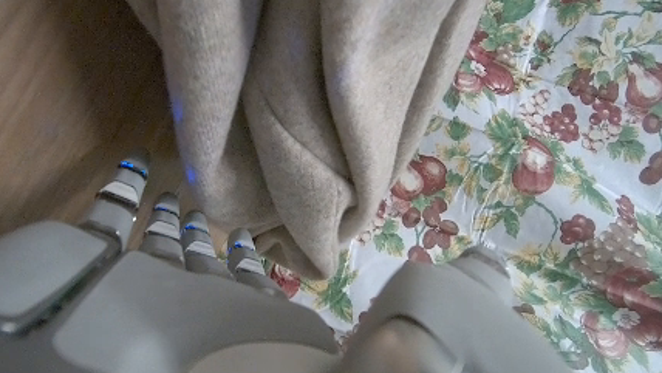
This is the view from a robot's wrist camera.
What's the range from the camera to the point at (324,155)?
7.0 inches
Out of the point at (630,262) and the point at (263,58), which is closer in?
the point at (263,58)
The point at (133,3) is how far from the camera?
5.0 inches
